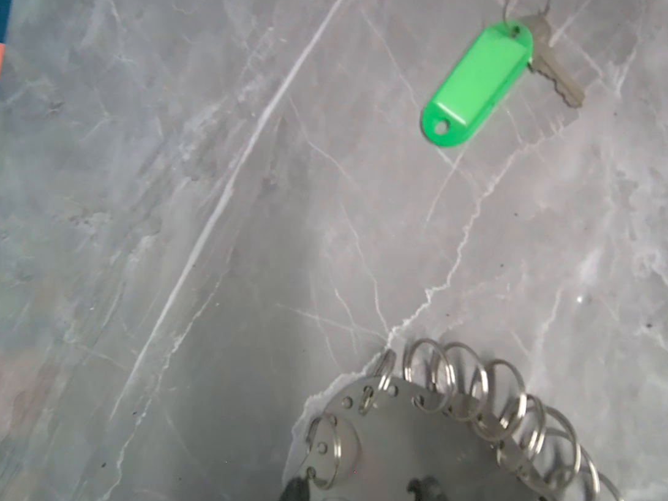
- width across the green key tag: 21 millimeters
